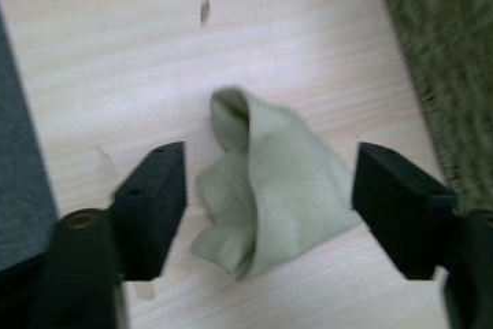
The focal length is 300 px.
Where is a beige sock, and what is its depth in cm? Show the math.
Position in the image: (270, 185)
Edge pixels: (272, 266), (288, 109)
Span in the image = sqrt((288 - 272)**2 + (266 - 109)**2) = 158 px
Actual span ~ 8.4 cm
Depth = focal length * actual span / span in the image = 300 * 8.4 / 158 = 15.9 cm
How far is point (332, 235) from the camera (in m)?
0.17
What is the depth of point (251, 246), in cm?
16.4
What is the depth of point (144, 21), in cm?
17.6
